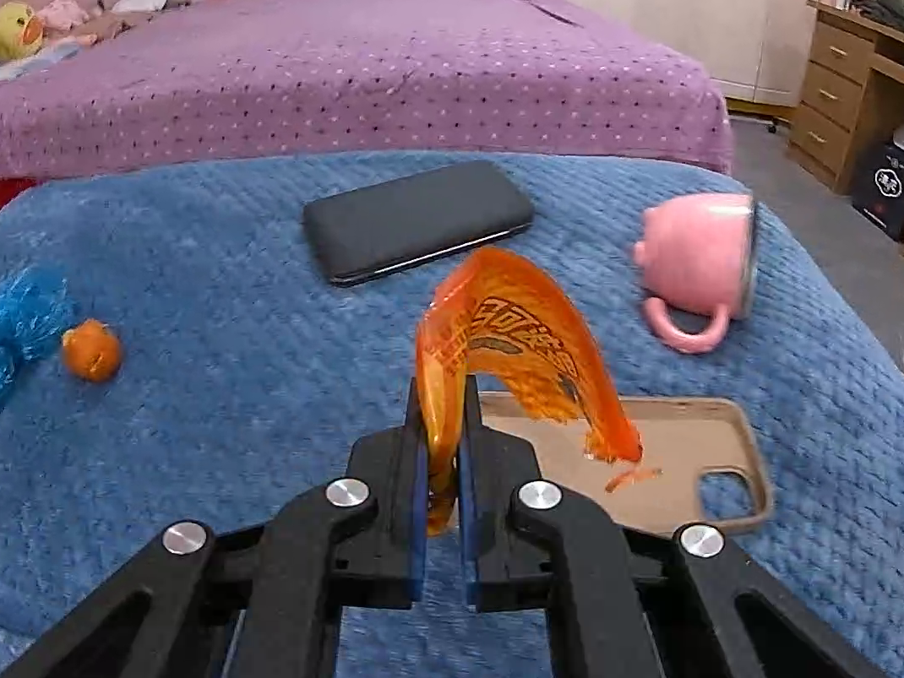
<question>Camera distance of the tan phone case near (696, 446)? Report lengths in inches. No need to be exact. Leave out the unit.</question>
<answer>9</answer>
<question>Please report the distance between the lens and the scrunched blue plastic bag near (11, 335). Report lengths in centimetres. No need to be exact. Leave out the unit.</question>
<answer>23</answer>
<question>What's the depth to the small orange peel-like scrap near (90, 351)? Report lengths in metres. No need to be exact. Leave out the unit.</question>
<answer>0.24</answer>
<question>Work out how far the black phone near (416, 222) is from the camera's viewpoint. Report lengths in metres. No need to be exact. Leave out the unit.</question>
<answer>0.35</answer>
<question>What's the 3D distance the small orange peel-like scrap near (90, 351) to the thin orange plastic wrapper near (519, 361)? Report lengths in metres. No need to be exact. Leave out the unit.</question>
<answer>0.24</answer>
